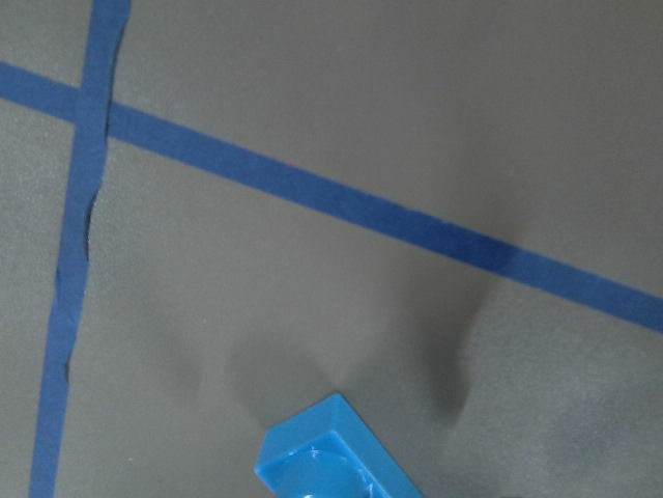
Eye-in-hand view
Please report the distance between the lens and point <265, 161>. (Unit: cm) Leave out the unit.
14.0
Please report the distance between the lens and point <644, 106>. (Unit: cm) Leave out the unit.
12.4
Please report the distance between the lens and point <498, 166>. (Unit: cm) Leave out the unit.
13.4
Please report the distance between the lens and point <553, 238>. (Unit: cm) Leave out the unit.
14.0
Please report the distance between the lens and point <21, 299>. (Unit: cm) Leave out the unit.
16.5
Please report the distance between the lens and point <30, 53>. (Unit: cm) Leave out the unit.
13.6
